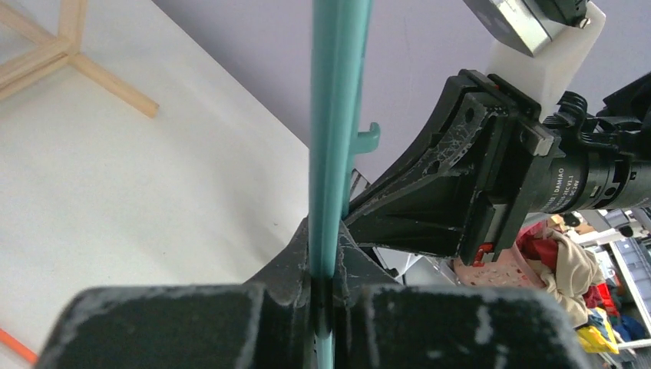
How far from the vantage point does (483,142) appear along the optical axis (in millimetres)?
166

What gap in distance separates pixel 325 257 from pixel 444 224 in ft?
0.436

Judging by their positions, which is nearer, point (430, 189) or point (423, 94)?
point (430, 189)

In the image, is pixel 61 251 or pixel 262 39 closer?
pixel 61 251

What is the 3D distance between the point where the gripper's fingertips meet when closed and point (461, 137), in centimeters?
8.5

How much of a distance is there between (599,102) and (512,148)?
550 mm

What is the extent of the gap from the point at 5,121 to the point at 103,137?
9.7cm

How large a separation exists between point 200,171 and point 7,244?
0.242 m

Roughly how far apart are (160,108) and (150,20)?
0.691ft

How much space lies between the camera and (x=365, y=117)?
0.698m

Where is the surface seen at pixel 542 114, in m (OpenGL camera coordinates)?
(0.103, 0.034, -0.157)

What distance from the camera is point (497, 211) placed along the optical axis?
0.177 m

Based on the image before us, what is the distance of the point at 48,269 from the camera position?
13.75 inches

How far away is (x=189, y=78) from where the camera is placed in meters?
0.606

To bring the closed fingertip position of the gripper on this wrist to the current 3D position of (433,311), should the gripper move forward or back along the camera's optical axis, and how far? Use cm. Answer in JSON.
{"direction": "back", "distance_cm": 11.7}

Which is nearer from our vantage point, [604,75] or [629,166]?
[629,166]

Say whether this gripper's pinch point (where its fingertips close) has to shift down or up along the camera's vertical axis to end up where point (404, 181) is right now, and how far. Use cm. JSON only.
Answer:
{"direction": "up", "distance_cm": 2.0}

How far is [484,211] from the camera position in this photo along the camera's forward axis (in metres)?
0.179

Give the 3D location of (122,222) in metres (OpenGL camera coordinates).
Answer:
(-0.260, -0.047, -0.416)

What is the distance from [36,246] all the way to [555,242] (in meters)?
0.883

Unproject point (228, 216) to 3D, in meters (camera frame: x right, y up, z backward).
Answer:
(-0.154, -0.048, -0.515)

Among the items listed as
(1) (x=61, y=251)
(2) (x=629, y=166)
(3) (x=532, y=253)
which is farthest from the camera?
(3) (x=532, y=253)

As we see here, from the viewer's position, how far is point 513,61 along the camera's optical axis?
0.553 feet

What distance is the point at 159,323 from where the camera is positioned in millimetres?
32

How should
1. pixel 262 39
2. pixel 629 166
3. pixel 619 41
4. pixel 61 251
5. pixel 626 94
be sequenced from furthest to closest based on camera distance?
pixel 262 39 → pixel 619 41 → pixel 61 251 → pixel 626 94 → pixel 629 166

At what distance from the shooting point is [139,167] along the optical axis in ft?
1.526

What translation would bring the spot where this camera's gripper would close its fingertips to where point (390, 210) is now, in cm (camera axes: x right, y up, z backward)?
(4.0, 0.3, -5.1)
